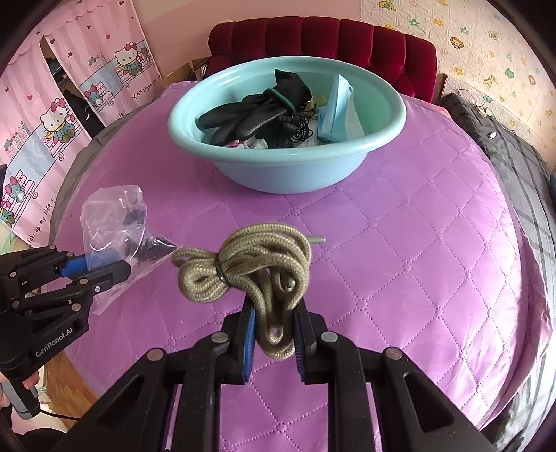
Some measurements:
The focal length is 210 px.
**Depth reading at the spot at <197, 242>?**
~22.7 cm

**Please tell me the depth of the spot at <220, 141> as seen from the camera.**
~21.9 cm

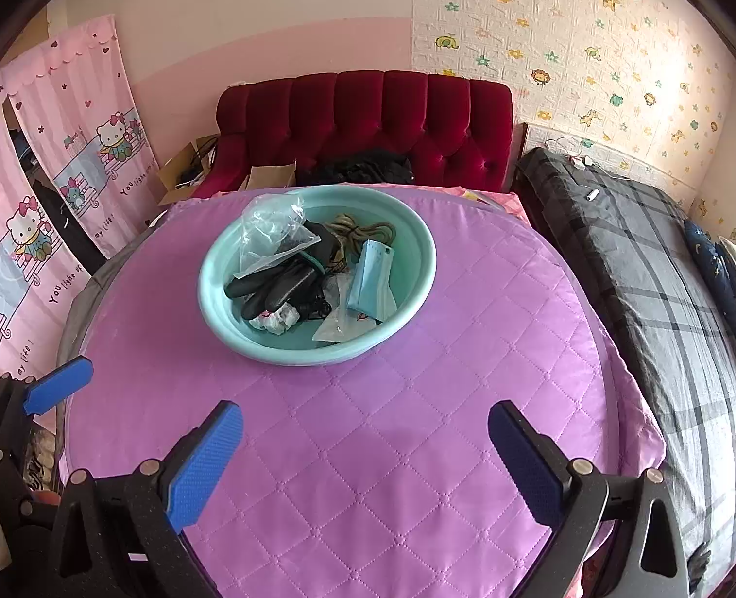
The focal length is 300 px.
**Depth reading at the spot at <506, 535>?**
~20.3 cm

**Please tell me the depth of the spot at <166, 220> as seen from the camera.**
~52.3 cm

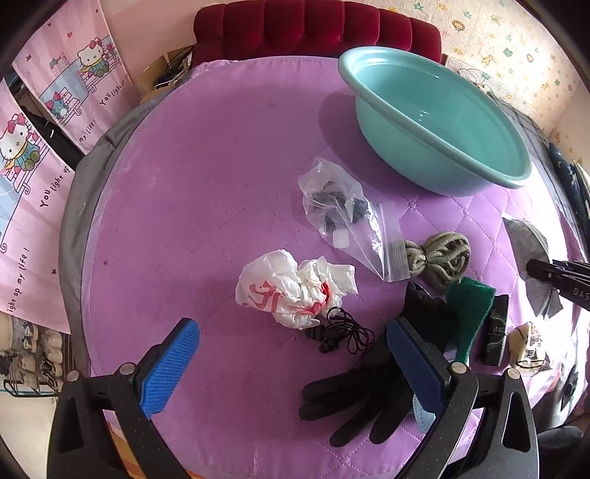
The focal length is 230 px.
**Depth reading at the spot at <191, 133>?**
~25.6 cm

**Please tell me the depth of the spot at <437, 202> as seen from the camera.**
~22.3 cm

